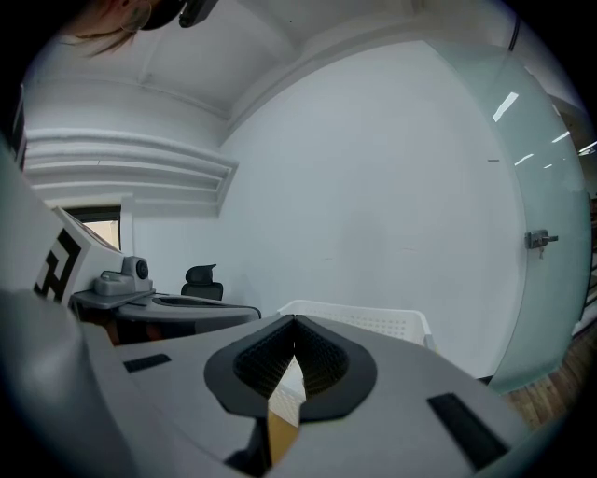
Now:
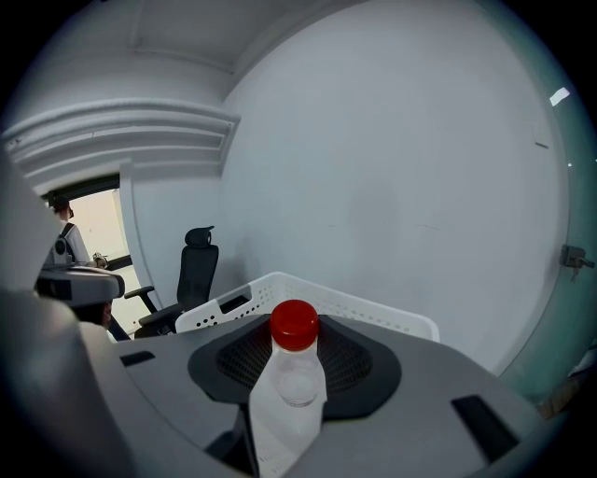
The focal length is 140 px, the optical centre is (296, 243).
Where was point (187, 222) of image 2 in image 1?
[186, 261]
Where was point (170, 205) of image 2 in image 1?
[169, 243]
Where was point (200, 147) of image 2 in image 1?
[198, 189]
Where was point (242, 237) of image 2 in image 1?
[241, 274]
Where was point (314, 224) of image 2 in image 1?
[312, 258]
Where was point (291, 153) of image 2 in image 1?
[287, 198]
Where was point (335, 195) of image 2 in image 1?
[328, 233]
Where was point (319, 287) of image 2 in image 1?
[333, 305]
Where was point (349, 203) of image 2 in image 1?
[340, 238]
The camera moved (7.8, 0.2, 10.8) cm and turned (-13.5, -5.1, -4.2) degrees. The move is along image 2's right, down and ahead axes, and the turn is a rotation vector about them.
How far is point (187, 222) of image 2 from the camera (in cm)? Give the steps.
In image 1: (186, 261)
Lens distortion: too large to triangulate
Depth ≈ 116.1 cm
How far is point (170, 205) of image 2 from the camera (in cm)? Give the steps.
In image 1: (169, 243)
Lens distortion: too large to triangulate
Depth ≈ 101.4 cm
